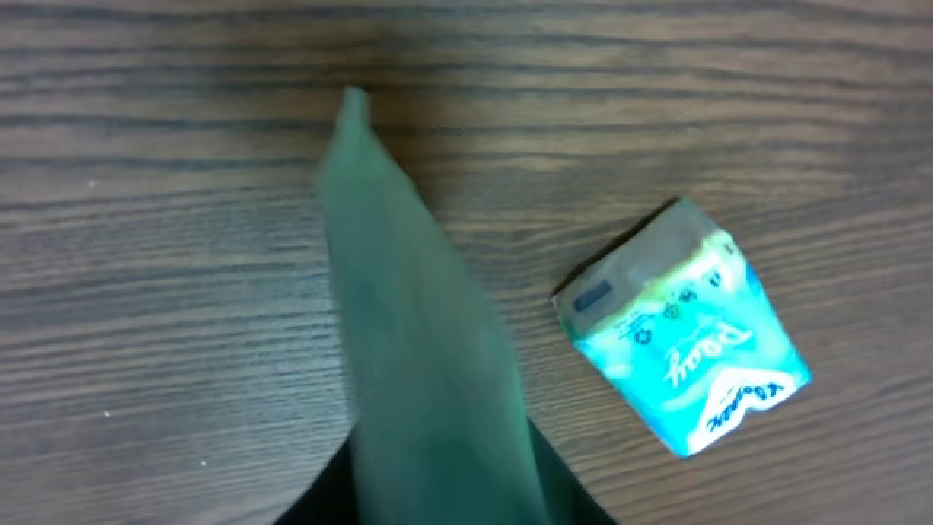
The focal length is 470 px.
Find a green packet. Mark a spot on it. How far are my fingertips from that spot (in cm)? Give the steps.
Where the fingertips would meet: pixel (461, 433), depth ≈ 9.5 cm
Green packet: pixel (665, 312), depth ≈ 13.3 cm
Ahead = object depth - fingertip depth = 13.3 - 9.5 = 3.8 cm
Right of the fingertips ≈ 5.8 cm
Down from the fingertips ≈ -2.0 cm
Straight-line distance = √(ahead² + right² + down²) = √(3.8² + 5.8² + (-2.0)²) = 7.2 cm
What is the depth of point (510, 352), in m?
0.158
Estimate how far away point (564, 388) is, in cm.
17.0
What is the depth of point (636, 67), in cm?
12.4
